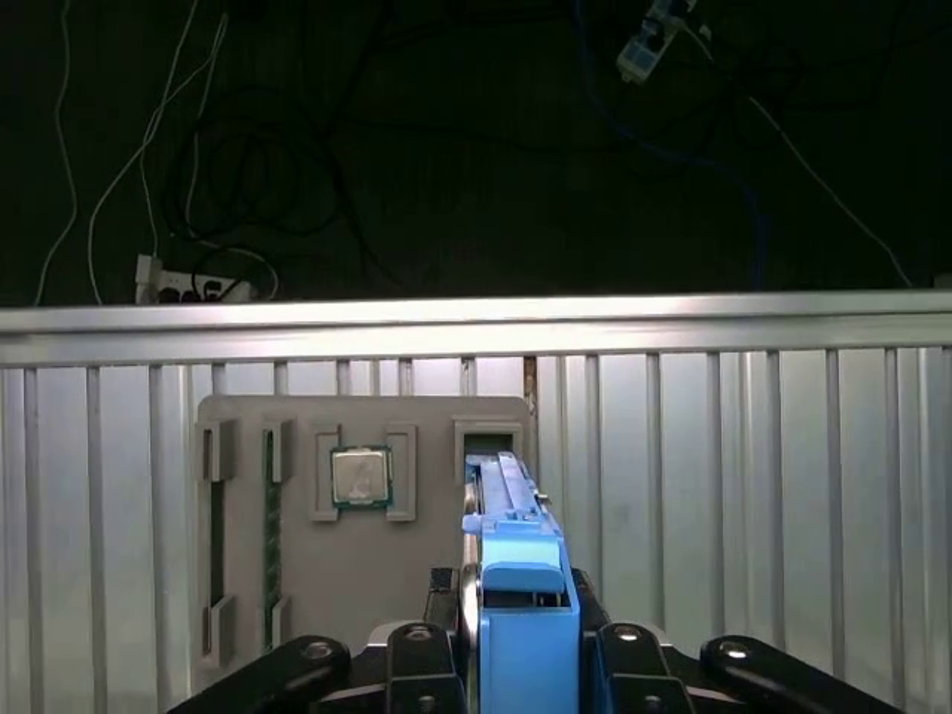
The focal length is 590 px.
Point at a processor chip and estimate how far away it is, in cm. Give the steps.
Position in the image: (359, 469)
Edges: (332, 477), (390, 477)
Apparent size = 390 − 332 = 58 px
Physical size ≈ 3.5 cm
Depth = focal length × physical size ÷ apparent size = 590 × 3.5 ÷ 58 = 35.6 cm
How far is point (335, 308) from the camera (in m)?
0.376
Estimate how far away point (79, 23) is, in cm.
120.6
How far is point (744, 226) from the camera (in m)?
1.233
